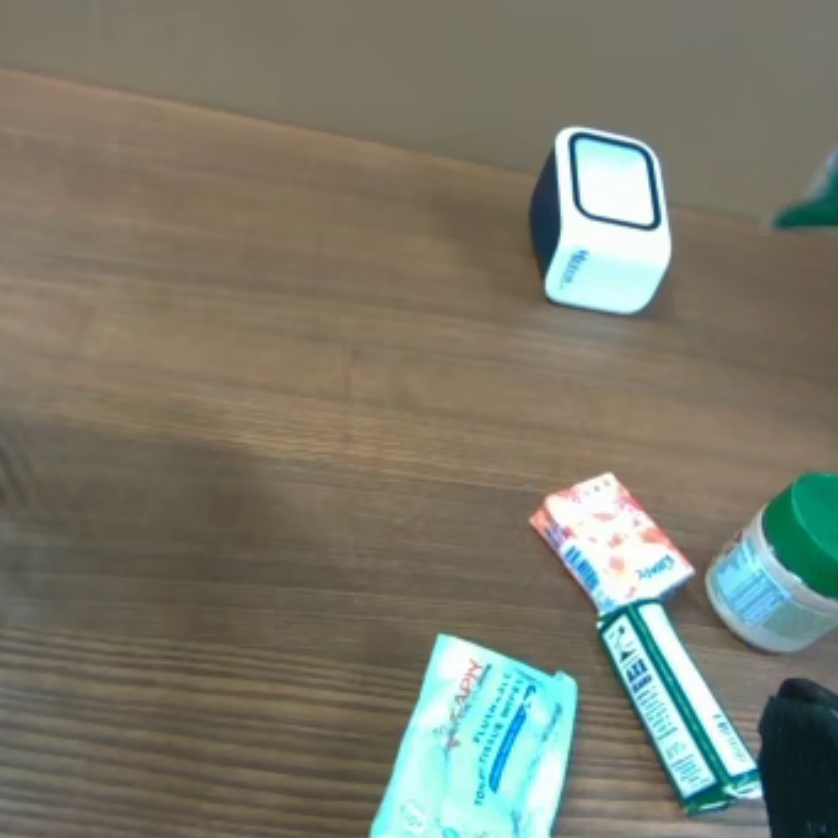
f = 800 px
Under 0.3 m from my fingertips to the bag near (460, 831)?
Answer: yes
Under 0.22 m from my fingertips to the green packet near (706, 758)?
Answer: no
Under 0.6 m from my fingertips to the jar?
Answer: yes
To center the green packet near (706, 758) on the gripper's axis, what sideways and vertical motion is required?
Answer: right by 0.157 m, down by 0.211 m
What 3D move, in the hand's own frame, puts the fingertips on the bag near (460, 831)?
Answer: right by 0.040 m, down by 0.198 m, forward by 0.140 m
